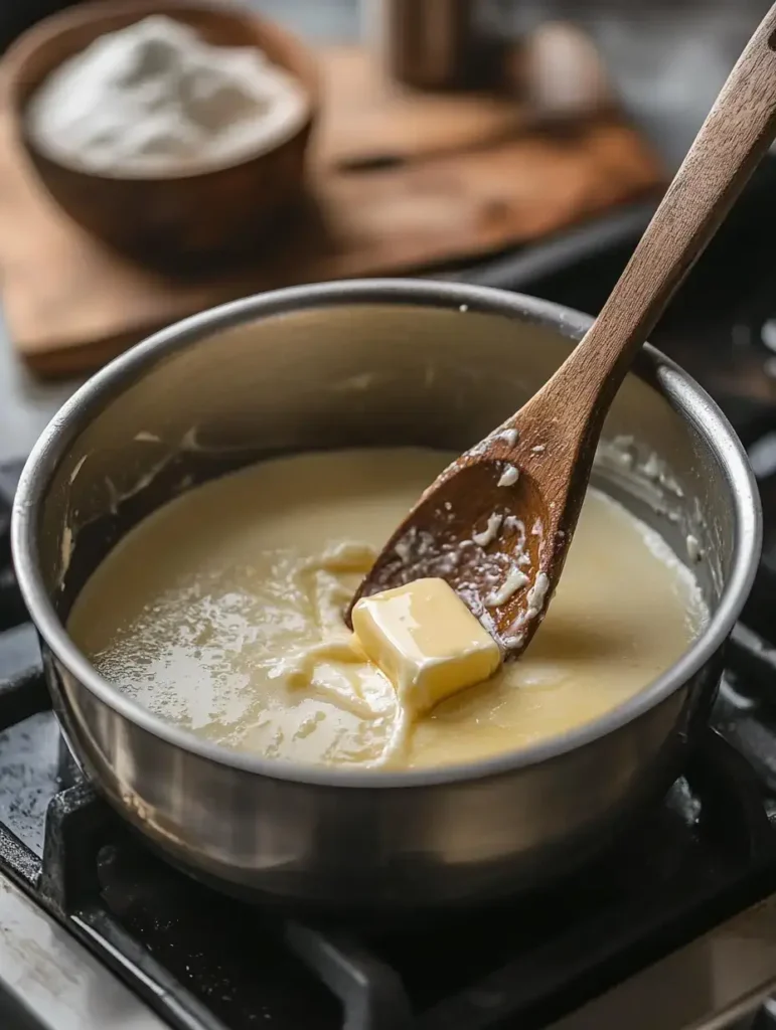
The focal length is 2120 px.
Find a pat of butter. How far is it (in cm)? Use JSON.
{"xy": [425, 642], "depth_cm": 54.5}
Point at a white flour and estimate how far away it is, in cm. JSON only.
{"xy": [163, 104], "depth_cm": 75.6}
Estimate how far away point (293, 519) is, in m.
0.639
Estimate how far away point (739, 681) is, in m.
0.585
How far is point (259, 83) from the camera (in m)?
0.784
